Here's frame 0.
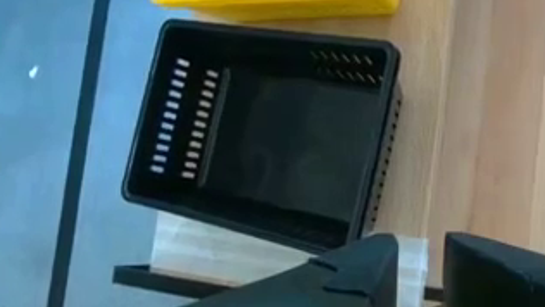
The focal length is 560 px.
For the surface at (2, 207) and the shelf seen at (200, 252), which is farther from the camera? The surface at (2, 207)
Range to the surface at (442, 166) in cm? 46.5 centimetres
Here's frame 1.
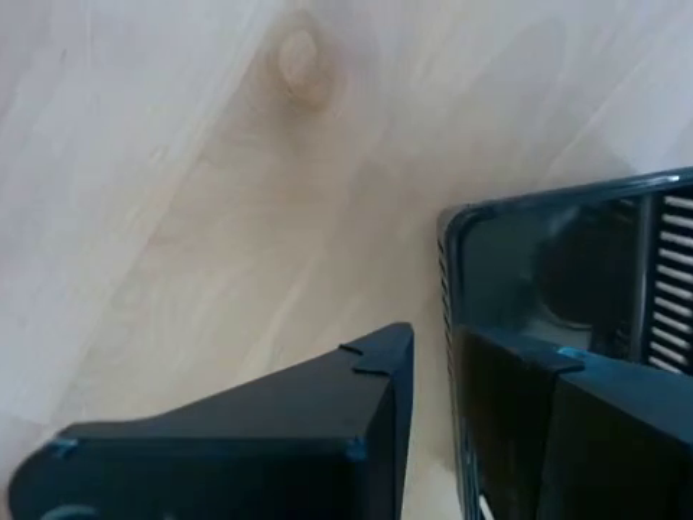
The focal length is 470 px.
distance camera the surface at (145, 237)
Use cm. 16.3 centimetres
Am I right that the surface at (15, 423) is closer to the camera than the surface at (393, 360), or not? Nope
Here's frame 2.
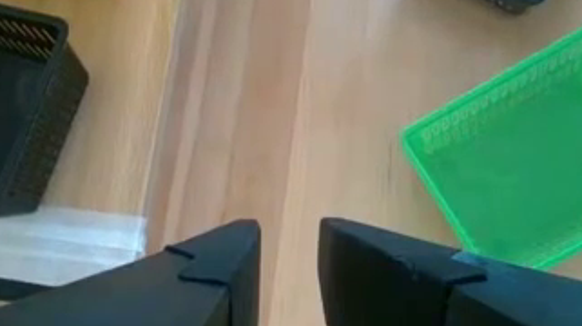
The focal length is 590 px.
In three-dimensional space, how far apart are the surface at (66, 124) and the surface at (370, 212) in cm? 22.8 centimetres
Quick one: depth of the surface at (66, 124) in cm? 32.3 centimetres
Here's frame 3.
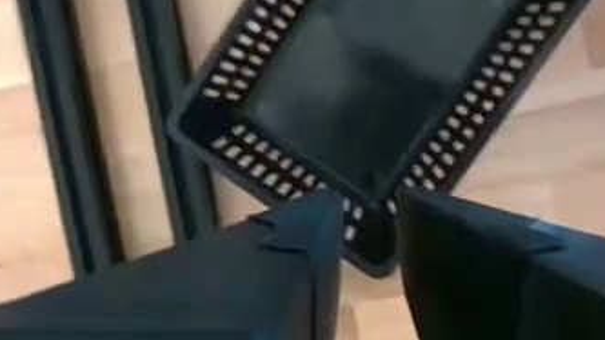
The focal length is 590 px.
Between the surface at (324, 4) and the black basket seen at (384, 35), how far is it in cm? 3.4 centimetres
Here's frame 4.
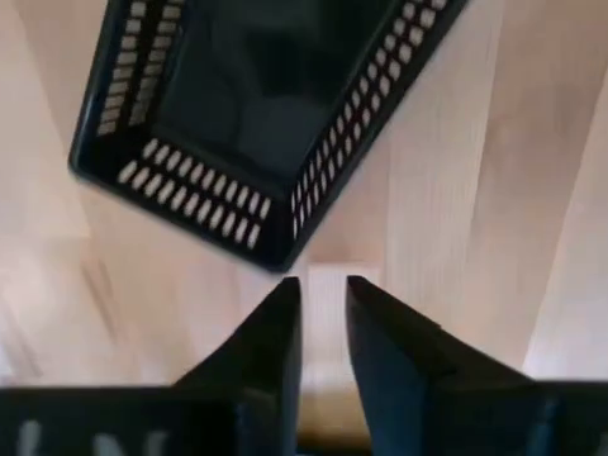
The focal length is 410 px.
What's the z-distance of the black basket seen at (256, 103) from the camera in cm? 21.3 centimetres
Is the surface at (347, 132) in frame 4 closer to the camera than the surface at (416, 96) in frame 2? Yep
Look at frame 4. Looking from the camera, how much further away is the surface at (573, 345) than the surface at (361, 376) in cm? 18.0 centimetres
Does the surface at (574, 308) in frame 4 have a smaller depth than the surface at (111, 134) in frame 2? Yep
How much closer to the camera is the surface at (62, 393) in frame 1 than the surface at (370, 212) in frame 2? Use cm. 26.4 centimetres
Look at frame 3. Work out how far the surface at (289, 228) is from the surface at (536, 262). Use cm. 3.5 centimetres
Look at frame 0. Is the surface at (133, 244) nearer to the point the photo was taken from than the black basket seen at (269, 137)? Nope
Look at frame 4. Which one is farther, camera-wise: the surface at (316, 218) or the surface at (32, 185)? The surface at (32, 185)
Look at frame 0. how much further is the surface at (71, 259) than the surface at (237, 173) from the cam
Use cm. 144.1 centimetres
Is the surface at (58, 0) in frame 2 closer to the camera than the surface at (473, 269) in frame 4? Nope
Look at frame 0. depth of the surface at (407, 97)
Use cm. 33.4 centimetres
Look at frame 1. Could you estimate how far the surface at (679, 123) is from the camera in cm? 18.2 centimetres
